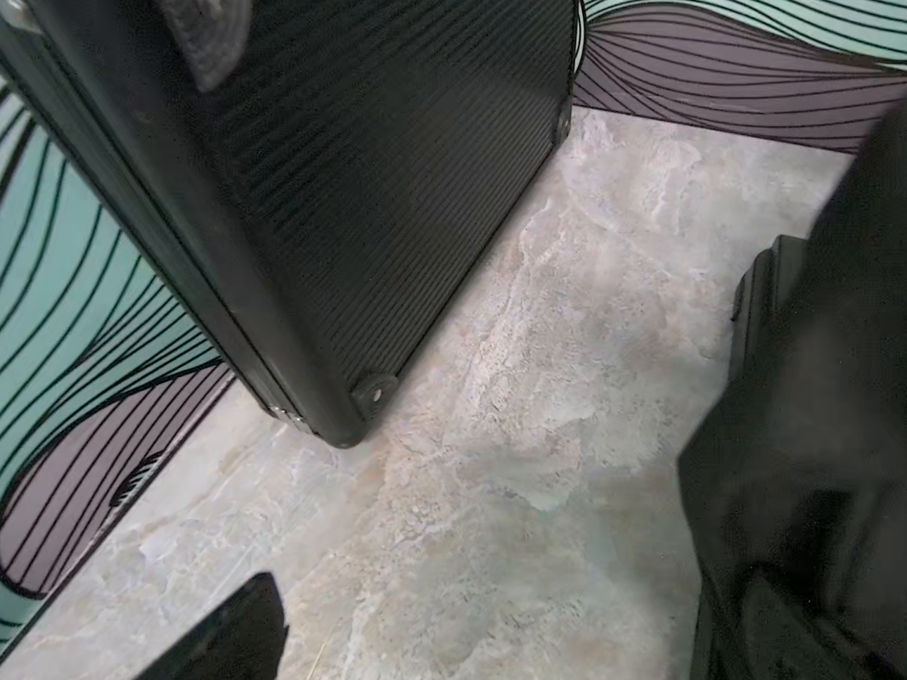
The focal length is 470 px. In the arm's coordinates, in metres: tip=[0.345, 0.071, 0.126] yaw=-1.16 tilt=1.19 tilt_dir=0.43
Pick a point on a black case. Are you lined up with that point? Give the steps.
Black case: pixel (289, 62)
Spot straight below the gripper: (525, 670)
Offset right in the picture ≈ -0.059 m
Offset up in the picture ≈ 0.111 m
Picture right, in the arm's axes = (cos(yaw), sin(yaw)) = (cos(-1.16), sin(-1.16)) = (0.399, -0.917)
Picture up, in the arm's axes = (-sin(yaw), cos(yaw)) = (0.917, 0.399)
Move = offset right * picture right + offset up * picture up = -0.059 * (0.399, -0.917) + 0.111 * (0.917, 0.399) = (0.078, 0.098) m
Target = tip + move = (0.345, 0.071) + (0.078, 0.098) = (0.423, 0.169) m
Distance to move = sqrt(0.078^2 + 0.098^2) = 0.125 m
Lined up (within 0.02 m)? 0.125 >= 0.02, so no
